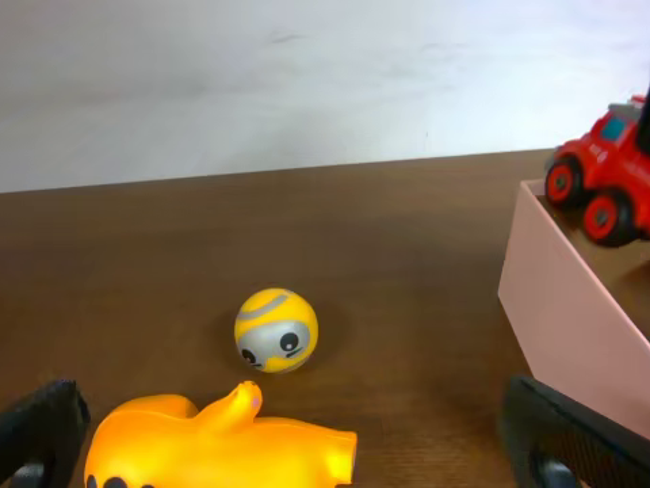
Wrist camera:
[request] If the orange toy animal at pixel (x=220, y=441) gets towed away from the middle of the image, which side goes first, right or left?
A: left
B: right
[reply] A
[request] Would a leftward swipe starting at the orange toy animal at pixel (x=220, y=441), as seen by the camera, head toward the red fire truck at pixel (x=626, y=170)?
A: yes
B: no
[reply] B
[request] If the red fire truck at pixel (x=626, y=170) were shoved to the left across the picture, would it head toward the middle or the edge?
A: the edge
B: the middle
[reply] B
